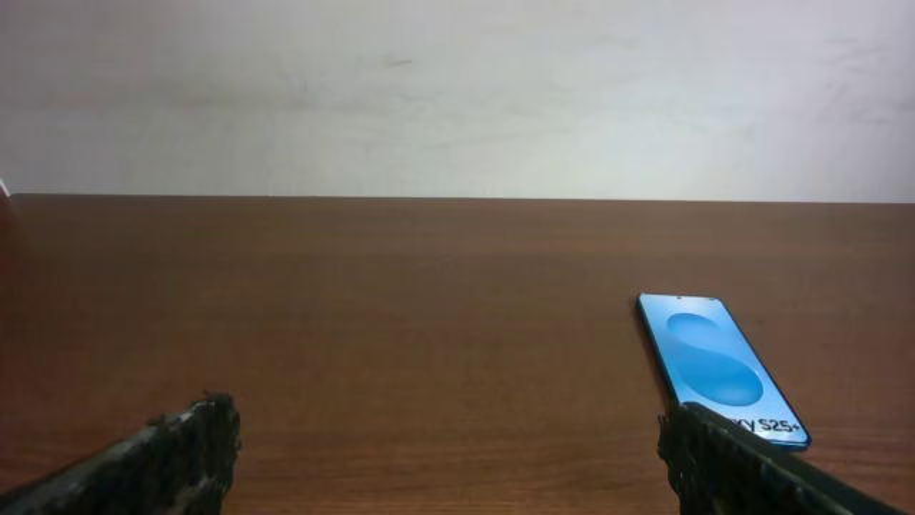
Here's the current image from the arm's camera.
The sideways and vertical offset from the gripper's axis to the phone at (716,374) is 19cm right and 15cm down.
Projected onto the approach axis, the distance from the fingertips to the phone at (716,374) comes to 20cm.
